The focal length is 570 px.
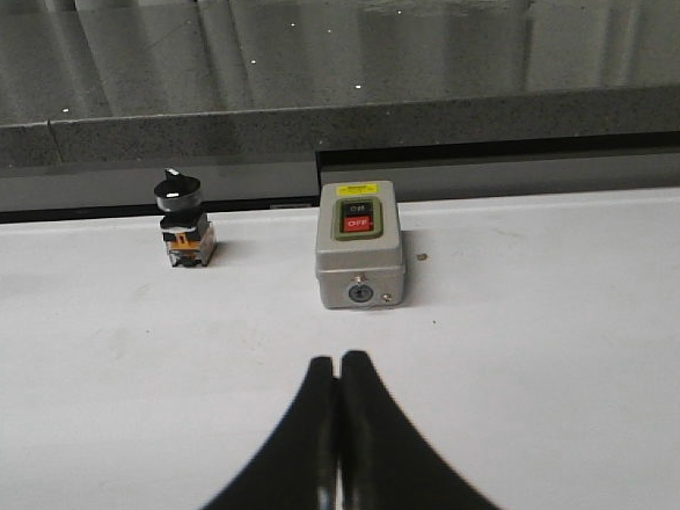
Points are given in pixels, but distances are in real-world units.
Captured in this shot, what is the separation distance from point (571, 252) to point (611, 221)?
5.9cm

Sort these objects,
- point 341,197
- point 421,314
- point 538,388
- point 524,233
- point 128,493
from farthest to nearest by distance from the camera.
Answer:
point 524,233 → point 341,197 → point 421,314 → point 538,388 → point 128,493

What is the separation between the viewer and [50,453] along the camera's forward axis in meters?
0.310

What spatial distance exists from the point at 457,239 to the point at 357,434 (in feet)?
1.277

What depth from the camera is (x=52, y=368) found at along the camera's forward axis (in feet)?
1.203

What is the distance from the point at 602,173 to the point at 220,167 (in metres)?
0.338

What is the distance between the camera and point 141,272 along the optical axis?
452 mm

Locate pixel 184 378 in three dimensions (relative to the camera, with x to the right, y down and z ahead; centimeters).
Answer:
(-9.5, 7.5, 35.2)

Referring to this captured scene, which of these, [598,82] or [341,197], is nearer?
[341,197]

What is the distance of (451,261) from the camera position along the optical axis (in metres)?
0.435

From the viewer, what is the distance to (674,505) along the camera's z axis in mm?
261

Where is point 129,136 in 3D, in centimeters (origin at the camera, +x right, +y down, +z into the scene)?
(-17.9, -10.1, 48.3)

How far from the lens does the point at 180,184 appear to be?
42.5cm

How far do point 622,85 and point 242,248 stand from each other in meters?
0.331

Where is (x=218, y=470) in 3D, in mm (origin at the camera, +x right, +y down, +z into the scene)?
(-62, 109, 295)

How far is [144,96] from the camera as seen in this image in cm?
52.3

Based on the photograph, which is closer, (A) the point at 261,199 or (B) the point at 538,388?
(B) the point at 538,388

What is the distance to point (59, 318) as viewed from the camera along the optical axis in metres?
0.410

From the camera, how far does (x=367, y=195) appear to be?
424 millimetres

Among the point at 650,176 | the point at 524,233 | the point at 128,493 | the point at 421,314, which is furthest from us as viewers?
the point at 650,176

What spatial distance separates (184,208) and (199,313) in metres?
0.081

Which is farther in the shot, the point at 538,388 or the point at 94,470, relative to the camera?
the point at 538,388

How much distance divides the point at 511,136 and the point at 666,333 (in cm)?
19.5
